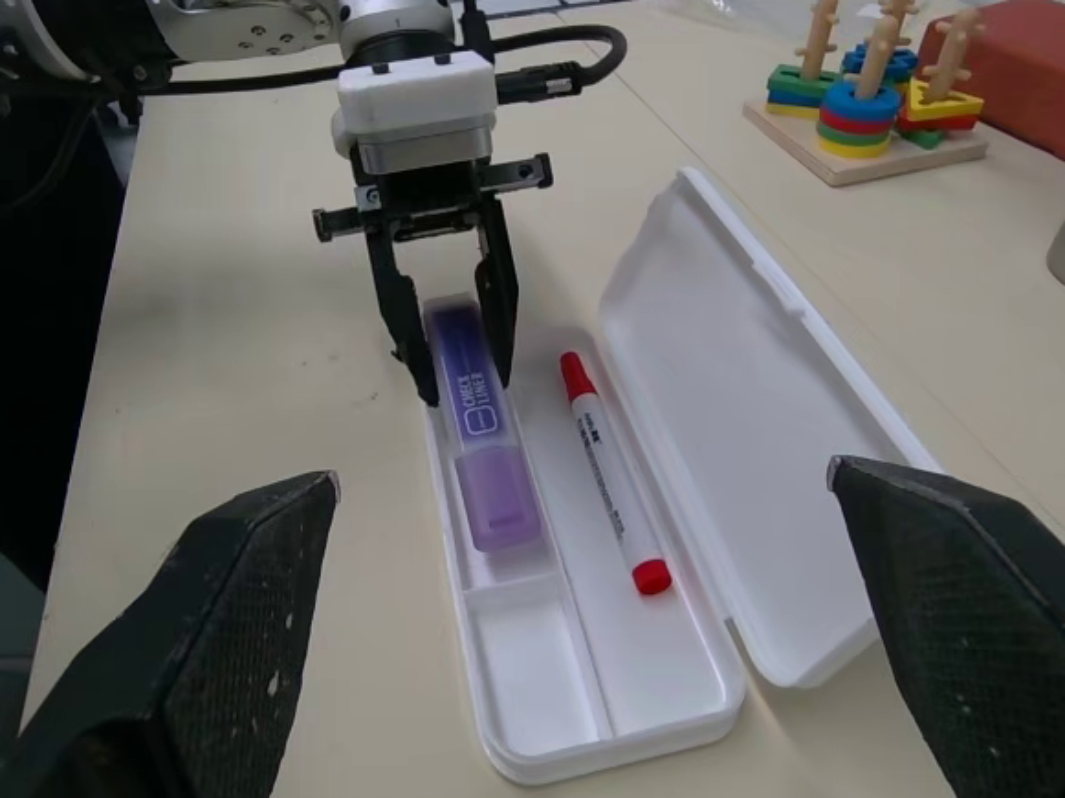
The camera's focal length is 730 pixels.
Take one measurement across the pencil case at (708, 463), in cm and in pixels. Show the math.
Real span ≈ 16.2 cm
Edge pixels: (464, 665), (846, 350)
Apparent span = √((846 - 464)² + (665 - 350)²) = 495 px
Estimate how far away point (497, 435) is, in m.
0.292
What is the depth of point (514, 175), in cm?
28.8
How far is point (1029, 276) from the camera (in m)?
0.421
